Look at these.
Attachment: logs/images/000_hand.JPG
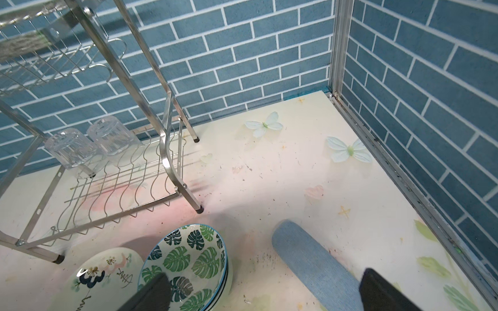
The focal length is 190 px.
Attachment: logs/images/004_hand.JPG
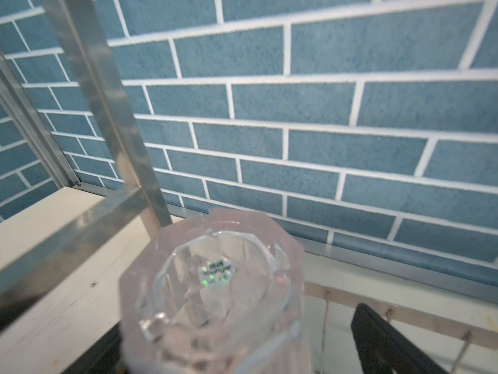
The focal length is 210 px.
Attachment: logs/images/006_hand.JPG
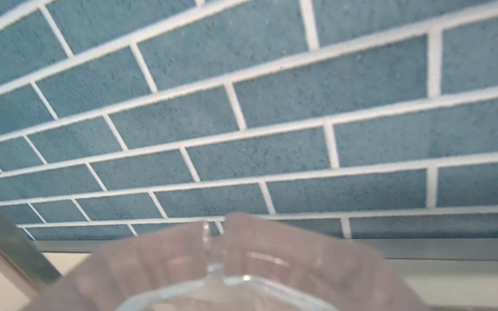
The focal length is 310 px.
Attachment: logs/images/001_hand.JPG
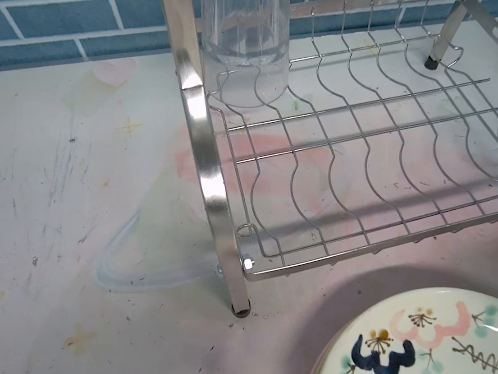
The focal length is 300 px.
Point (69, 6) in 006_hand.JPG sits 24.1 cm from the camera.
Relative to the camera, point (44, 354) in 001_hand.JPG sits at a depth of 23.1 cm.
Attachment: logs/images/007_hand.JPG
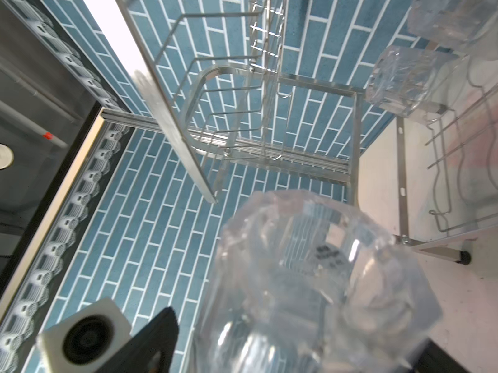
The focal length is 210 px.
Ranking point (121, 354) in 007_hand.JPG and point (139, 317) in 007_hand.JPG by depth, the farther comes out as point (139, 317) in 007_hand.JPG.
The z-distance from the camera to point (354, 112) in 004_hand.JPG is 19.4 cm.
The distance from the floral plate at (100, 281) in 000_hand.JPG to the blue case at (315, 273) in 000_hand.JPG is 37.4 cm.
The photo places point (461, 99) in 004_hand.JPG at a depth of 16.1 cm.
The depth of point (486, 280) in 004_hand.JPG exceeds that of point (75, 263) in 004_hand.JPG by 13.8 cm.
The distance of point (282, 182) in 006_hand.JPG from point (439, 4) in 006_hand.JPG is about 14.5 cm.
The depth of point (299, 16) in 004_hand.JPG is 17.4 cm.
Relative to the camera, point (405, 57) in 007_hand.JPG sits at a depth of 23.4 cm.
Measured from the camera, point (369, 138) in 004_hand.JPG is 19.9 cm away.
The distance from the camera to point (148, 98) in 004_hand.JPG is 28.0 cm.
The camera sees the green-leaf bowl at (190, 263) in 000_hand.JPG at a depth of 31.2 cm.
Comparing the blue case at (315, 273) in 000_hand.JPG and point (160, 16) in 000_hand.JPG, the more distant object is point (160, 16) in 000_hand.JPG.
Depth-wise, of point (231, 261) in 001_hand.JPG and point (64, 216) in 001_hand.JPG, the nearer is point (231, 261) in 001_hand.JPG.
